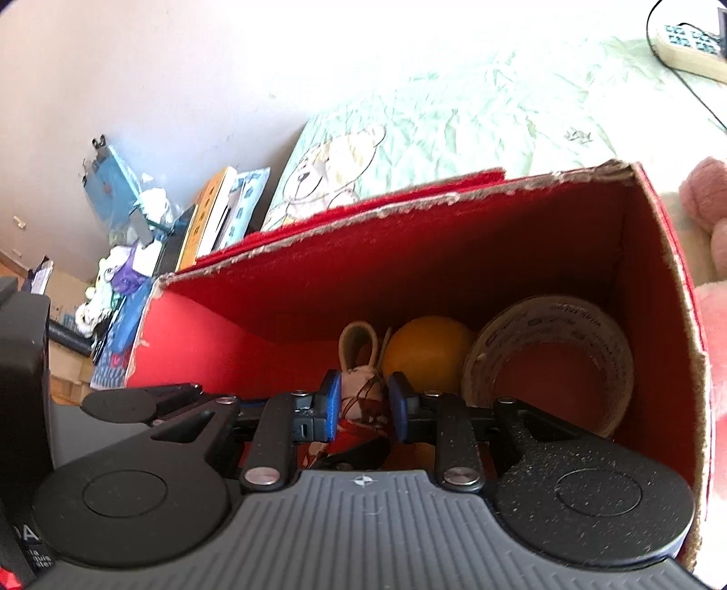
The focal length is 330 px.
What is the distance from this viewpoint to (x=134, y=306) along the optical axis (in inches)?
20.09

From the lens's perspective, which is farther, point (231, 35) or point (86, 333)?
point (86, 333)

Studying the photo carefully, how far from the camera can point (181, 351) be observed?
0.21m

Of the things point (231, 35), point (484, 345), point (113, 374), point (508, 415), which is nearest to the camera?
point (508, 415)

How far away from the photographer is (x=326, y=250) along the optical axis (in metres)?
0.14

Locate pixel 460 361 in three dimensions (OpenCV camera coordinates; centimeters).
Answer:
(4.7, 3.4, 15.7)

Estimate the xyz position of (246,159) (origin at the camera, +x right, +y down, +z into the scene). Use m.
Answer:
(-0.225, -0.252, 0.574)

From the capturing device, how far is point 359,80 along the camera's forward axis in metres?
0.43

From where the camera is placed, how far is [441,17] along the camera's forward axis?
1.041 feet

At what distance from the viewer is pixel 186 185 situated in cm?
62.0

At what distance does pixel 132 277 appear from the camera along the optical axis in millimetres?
576

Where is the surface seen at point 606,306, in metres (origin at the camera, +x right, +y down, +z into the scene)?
(0.126, 0.008, 0.143)

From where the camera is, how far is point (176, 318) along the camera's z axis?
210 millimetres

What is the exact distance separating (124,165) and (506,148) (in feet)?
2.27

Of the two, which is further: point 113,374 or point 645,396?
point 113,374

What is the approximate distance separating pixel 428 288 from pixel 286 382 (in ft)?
0.50

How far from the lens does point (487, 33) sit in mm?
326

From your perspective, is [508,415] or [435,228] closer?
[508,415]

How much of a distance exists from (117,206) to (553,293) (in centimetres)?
80.6

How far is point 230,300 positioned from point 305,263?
8.5cm

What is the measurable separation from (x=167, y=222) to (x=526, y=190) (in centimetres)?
70.8

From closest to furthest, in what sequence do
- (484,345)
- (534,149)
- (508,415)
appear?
(508,415) < (484,345) < (534,149)

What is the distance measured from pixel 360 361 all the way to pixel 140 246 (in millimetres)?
602
